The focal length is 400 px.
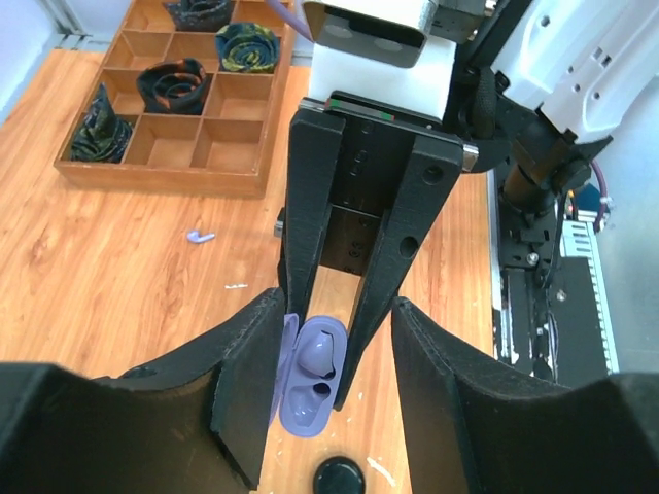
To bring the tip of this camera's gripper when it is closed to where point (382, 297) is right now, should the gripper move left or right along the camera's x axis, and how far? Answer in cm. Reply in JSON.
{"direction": "right", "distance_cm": 2.1}

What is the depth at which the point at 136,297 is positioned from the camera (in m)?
0.47

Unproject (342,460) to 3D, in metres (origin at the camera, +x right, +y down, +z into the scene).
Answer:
(0.006, 0.196, 0.374)

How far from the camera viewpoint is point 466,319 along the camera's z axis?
1.473ft

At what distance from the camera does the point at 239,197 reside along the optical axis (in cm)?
52.6

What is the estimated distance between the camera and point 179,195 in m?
0.53

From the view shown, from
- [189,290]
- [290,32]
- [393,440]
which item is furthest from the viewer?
[290,32]

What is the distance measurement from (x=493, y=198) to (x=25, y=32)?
78.9 cm

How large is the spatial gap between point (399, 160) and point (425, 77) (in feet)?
0.11

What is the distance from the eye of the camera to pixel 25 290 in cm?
47.3

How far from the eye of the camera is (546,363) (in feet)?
1.39

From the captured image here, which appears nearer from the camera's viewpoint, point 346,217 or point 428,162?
point 428,162

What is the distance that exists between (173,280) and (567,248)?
47.6 cm

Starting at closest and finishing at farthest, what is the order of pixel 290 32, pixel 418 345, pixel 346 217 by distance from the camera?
pixel 418 345 → pixel 346 217 → pixel 290 32

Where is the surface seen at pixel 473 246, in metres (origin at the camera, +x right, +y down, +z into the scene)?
(0.167, -0.005, 0.489)

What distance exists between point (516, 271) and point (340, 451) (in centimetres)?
28.3

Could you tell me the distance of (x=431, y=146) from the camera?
0.521 feet

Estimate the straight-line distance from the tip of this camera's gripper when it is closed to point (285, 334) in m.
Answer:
0.02

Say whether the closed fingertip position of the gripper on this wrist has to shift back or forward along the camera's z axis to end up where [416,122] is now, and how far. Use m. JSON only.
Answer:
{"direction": "forward", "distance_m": 0.022}

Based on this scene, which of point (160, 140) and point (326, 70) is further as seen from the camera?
point (160, 140)

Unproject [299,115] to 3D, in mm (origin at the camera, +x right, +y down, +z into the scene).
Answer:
(-15, -53, 159)

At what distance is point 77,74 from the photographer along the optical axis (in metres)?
0.64

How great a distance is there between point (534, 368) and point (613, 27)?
32.0cm

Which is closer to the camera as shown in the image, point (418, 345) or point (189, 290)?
point (418, 345)

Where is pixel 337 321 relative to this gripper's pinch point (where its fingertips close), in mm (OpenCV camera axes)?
(1, 10, 15)

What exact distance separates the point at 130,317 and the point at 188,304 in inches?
2.66

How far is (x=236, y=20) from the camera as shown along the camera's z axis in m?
0.63
